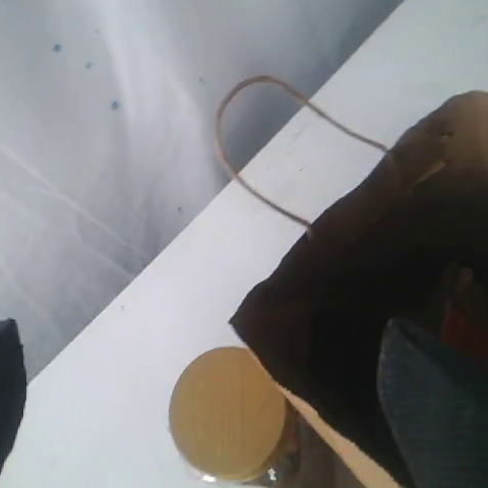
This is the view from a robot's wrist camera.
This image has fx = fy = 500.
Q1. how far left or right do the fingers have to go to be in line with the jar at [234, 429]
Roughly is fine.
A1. Right: 3 cm

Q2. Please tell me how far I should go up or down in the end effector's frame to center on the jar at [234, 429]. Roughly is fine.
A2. Down: 20 cm

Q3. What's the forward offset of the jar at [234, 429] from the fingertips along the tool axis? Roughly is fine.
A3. 19 cm

